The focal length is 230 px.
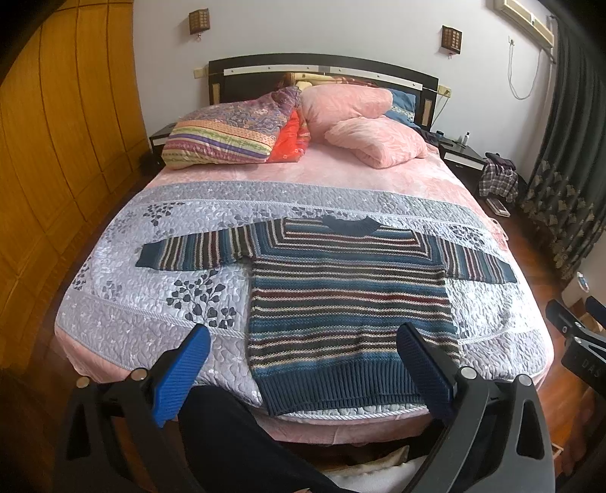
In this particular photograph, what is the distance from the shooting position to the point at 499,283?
57.9 cm

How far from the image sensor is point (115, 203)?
147.9cm

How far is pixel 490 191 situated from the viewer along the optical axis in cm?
170.0

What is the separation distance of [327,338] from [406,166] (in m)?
1.06

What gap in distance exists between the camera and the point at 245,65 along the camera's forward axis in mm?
1450

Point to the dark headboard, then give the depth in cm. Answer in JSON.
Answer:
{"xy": [321, 66], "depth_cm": 140.4}

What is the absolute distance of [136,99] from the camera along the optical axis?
4.808ft

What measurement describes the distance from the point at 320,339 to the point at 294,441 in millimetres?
319

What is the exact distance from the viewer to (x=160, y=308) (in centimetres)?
49.3

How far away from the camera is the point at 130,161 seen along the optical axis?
1.63m

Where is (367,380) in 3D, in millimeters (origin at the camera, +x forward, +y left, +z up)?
(401, -128, -244)

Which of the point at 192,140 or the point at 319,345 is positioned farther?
the point at 192,140

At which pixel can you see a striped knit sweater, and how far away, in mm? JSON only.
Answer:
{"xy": [349, 303], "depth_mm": 529}

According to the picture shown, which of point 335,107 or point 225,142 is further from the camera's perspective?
point 335,107

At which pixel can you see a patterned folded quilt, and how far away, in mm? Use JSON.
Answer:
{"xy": [227, 136], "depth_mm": 877}

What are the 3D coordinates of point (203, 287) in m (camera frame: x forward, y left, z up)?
(0.551, 0.253, -0.075)

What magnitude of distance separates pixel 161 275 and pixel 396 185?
97.0 cm

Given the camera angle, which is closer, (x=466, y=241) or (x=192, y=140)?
(x=466, y=241)

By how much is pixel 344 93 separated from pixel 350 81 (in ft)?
0.75

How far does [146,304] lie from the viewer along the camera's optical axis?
495 millimetres
